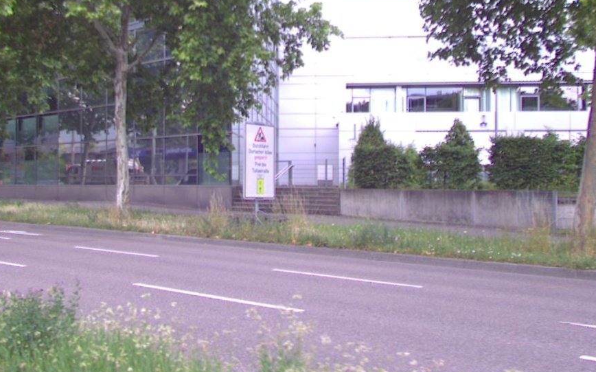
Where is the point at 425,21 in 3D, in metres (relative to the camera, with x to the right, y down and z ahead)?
(10.03, -12.63, 54.15)

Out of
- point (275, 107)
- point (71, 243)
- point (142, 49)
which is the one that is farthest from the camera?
point (142, 49)

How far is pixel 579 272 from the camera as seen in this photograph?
460 inches

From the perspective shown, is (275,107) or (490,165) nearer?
(275,107)

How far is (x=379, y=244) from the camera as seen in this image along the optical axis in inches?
563

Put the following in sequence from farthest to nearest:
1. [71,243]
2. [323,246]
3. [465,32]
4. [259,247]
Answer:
[465,32]
[71,243]
[259,247]
[323,246]

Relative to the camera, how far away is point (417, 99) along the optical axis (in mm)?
54650

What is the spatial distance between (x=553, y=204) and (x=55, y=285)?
1752 centimetres

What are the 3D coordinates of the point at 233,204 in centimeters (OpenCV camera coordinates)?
(-300, 84, 3189)

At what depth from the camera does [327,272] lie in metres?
12.3

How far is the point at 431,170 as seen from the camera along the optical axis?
25780 millimetres

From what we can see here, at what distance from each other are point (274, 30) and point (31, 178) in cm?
4971

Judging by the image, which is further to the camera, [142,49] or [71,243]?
[142,49]

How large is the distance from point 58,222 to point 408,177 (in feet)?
42.7

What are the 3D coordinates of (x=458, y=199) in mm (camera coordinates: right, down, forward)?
(5690, 452, 24765)

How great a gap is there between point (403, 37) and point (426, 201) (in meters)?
31.4

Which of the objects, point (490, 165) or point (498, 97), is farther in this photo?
point (498, 97)

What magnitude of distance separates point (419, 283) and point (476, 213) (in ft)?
46.8

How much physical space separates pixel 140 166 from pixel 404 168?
38.8 meters

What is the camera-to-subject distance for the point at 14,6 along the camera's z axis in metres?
16.5

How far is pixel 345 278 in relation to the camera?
11402mm

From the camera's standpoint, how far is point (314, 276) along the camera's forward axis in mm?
11613

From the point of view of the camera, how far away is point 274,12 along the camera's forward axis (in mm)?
17290
